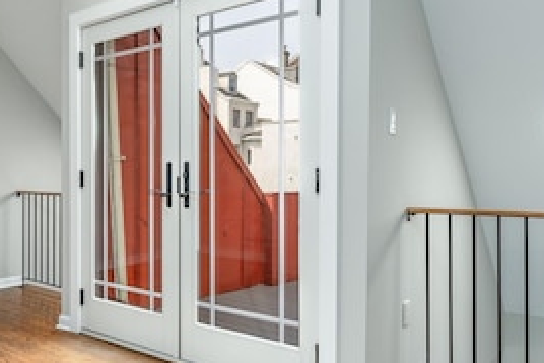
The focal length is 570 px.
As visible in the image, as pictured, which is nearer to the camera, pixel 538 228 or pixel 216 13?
pixel 216 13

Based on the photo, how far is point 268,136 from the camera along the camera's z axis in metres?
2.74

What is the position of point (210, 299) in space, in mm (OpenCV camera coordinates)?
(-338, 619, 2990)

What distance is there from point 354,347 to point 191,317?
962 millimetres

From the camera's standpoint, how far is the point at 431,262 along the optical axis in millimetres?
3258

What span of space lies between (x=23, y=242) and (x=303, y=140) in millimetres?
3536

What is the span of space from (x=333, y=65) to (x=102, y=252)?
1.96m

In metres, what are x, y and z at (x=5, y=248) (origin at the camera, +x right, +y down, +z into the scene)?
(-2.41, 0.60, 4.91)

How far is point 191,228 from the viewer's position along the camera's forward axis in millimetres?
3025

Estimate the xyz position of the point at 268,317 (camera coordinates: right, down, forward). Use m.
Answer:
(-0.03, 0.66, 2.79)

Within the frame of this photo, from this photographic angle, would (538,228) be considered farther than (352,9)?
Yes

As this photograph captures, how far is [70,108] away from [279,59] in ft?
5.51

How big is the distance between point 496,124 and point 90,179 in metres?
2.47

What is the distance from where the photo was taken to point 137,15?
10.8 ft

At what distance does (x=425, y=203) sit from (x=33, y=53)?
3489 millimetres

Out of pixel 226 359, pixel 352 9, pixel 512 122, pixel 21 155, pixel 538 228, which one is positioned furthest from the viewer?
pixel 21 155

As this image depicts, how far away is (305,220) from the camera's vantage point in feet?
8.60

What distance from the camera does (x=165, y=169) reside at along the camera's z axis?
314 cm

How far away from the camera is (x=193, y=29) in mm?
2999

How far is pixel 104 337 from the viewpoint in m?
3.49

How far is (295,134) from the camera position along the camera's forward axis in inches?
105

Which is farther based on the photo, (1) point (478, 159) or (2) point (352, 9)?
(1) point (478, 159)

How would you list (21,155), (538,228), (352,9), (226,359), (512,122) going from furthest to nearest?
1. (21,155)
2. (538,228)
3. (512,122)
4. (226,359)
5. (352,9)
